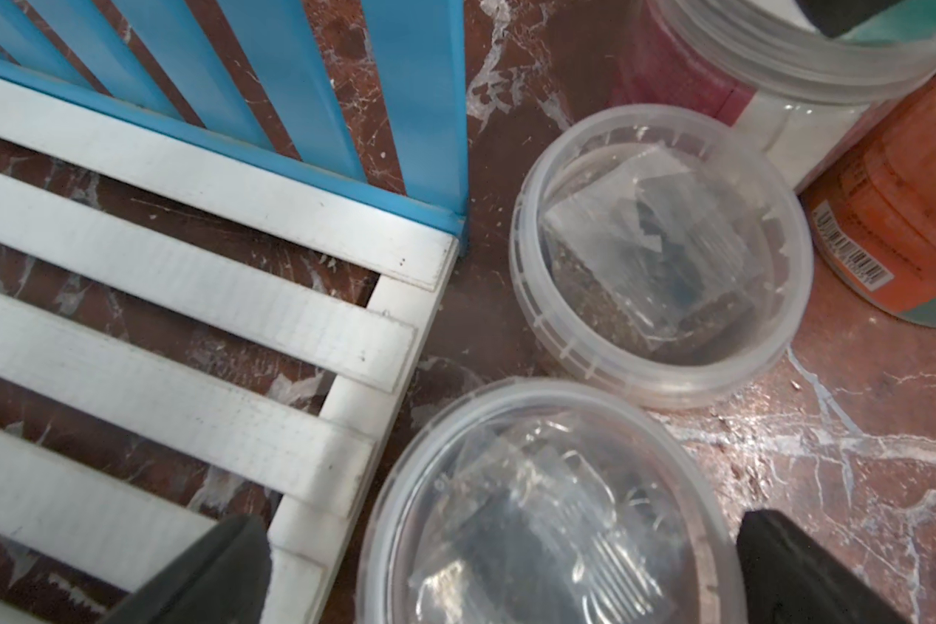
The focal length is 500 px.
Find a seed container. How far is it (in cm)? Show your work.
Position in the image: (551, 552)
Edge pixels: (366, 540), (730, 540)
Apparent size = 730 - 366 = 364 px
Real size: about 6.6 cm
Distance from the camera = focal length * real size / apparent size = 500 * 6.6 / 364 = 9.1 cm
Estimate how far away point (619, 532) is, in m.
0.093
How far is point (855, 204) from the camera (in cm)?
16.7
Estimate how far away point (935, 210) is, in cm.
14.6
